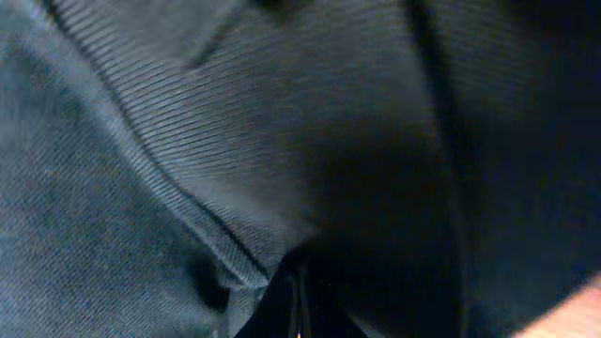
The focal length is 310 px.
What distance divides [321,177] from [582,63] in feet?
0.21

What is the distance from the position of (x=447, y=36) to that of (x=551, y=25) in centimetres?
2.0

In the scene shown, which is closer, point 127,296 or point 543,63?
point 543,63

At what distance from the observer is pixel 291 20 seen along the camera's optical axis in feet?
0.25

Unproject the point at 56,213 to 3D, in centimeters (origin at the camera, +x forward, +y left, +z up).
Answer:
(9.8, 7.9, -1.5)

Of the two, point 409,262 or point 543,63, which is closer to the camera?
point 543,63

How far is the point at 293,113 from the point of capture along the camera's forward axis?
0.279 ft

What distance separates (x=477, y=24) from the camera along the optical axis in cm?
6.6

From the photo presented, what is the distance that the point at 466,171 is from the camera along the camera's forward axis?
0.256ft

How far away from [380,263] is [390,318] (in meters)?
0.02

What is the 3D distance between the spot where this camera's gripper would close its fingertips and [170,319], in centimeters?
4.9

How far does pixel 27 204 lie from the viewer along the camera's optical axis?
9.6 cm

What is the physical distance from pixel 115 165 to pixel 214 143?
3.7 centimetres

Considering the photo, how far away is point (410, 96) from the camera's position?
2.96 inches

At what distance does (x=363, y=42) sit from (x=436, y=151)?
0.109 feet

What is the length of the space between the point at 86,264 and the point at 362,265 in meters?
0.09

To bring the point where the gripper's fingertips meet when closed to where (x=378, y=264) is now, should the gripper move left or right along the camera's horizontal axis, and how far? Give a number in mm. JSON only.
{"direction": "right", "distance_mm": 25}

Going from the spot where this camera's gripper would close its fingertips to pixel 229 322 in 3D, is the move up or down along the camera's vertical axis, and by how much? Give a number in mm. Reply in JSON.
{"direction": "down", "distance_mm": 20}

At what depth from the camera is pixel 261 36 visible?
0.259ft

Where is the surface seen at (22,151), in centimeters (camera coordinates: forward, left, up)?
(9.5, 8.7, 0.5)

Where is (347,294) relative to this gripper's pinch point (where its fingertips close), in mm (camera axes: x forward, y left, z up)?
(5, -17, -7)

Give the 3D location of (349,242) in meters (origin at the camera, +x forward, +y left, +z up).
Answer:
(0.094, -0.016, -0.023)

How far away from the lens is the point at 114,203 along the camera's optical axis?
0.10m

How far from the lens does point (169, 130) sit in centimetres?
9.5
